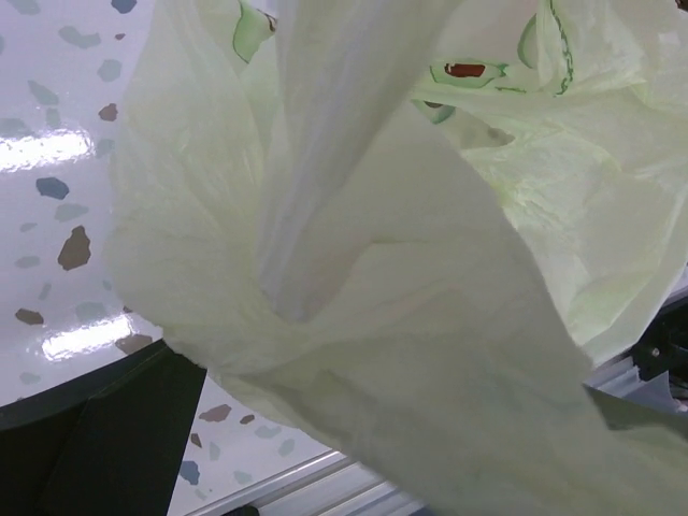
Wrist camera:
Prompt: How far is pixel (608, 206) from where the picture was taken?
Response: approximately 0.269 meters

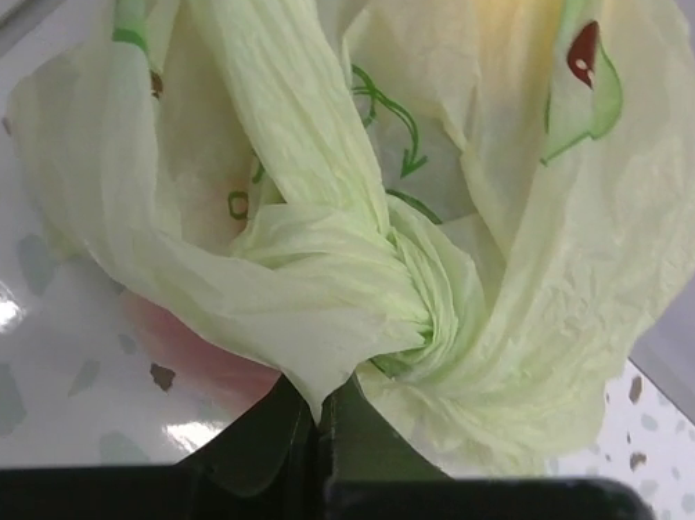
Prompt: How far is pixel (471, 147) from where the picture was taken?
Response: approximately 0.156 meters

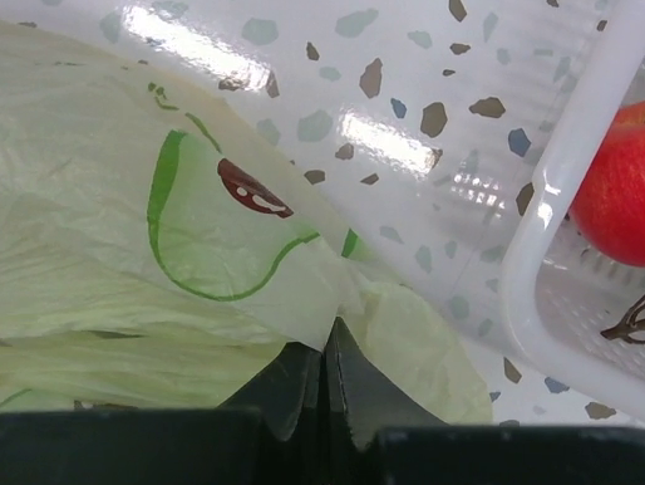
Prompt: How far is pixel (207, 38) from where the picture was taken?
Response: approximately 0.274 meters

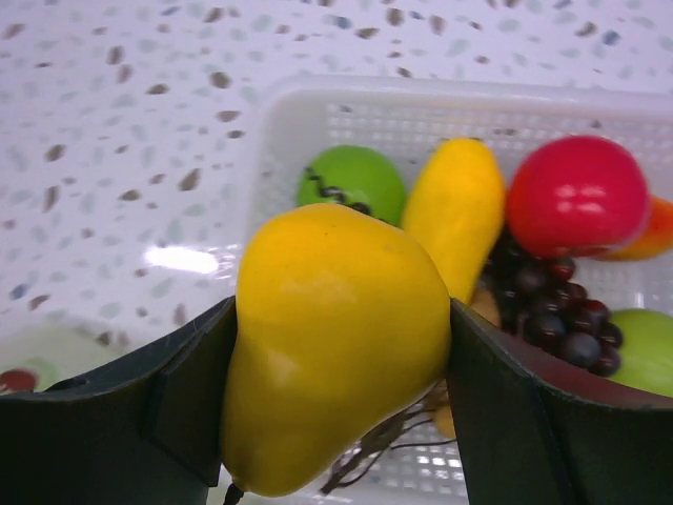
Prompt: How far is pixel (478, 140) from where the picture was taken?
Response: approximately 0.297 meters

